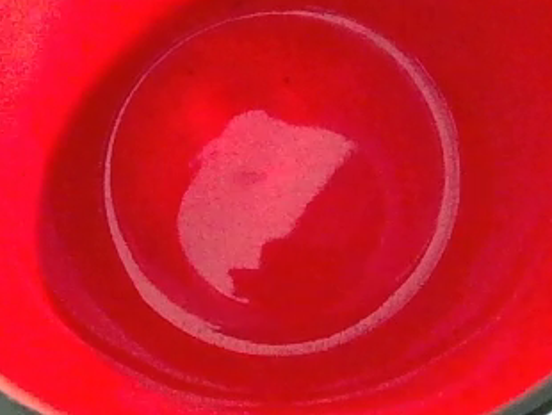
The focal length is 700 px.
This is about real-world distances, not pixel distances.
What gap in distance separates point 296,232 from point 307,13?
0.136 ft

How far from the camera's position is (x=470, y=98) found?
0.380ft

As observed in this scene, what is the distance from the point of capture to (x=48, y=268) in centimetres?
9.5

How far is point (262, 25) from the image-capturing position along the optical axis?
0.439 feet

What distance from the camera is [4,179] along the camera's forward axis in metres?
0.091

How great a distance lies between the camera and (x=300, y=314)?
0.129 metres

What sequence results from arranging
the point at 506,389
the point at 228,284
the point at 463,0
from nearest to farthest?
the point at 506,389 → the point at 463,0 → the point at 228,284

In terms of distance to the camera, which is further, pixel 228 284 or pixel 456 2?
pixel 228 284

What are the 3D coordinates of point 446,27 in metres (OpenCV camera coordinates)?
(0.027, -0.029, 0.113)

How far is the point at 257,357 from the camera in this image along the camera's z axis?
0.404 feet

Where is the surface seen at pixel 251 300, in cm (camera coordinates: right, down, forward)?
(-0.4, 1.7, 12.9)

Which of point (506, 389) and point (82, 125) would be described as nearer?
point (506, 389)

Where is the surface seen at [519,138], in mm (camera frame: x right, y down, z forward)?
(36, -10, 104)

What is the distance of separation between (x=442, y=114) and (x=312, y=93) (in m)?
0.024

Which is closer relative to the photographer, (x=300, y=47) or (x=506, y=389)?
(x=506, y=389)

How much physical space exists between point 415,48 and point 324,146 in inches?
0.95

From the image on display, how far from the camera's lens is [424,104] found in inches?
5.02

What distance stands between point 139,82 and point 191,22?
1.5cm

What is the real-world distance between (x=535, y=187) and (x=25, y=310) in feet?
0.225

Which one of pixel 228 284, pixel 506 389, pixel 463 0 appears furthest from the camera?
pixel 228 284

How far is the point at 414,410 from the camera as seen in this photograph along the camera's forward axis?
0.067 meters

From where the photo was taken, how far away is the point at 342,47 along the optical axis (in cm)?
13.2

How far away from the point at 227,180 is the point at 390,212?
31 mm
